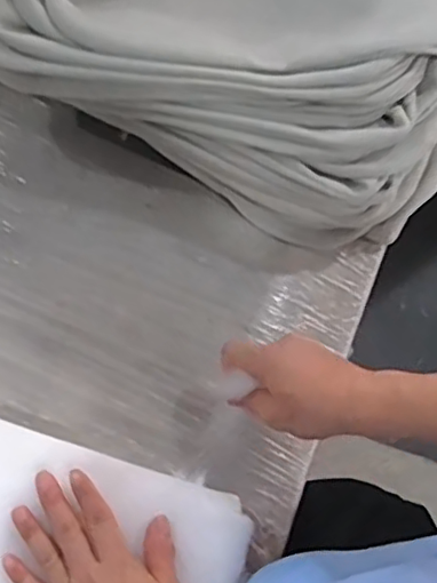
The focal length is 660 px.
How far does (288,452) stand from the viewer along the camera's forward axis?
64.4 centimetres

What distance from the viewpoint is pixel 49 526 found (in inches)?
20.83

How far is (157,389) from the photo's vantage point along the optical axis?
643 millimetres

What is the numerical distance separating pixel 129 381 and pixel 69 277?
127 mm

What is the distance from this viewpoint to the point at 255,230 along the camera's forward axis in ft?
2.33

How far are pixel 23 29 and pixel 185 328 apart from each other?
0.33 m

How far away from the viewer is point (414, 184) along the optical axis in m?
0.70

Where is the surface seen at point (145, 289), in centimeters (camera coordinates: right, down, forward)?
(-7.6, -0.1, 67.6)

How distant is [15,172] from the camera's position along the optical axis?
2.352 ft

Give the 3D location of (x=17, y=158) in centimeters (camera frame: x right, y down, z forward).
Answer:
(-22.4, -14.8, 72.4)

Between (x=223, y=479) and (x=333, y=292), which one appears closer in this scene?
(x=223, y=479)

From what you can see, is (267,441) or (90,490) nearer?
(90,490)

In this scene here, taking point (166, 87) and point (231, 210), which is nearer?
point (166, 87)

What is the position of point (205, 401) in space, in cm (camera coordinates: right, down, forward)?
(-1.3, 10.8, 63.7)

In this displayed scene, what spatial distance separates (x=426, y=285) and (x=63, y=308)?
3.521 ft

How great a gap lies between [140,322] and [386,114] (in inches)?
12.26

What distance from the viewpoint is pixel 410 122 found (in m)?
0.65

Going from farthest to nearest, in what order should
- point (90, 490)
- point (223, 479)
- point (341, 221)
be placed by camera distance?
point (341, 221)
point (223, 479)
point (90, 490)

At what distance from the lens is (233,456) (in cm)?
62.7

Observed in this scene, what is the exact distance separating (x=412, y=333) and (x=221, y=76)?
3.238ft

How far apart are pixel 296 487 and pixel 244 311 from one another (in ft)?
0.60

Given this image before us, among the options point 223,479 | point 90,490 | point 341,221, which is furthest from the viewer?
point 341,221

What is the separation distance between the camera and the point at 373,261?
2.409 ft
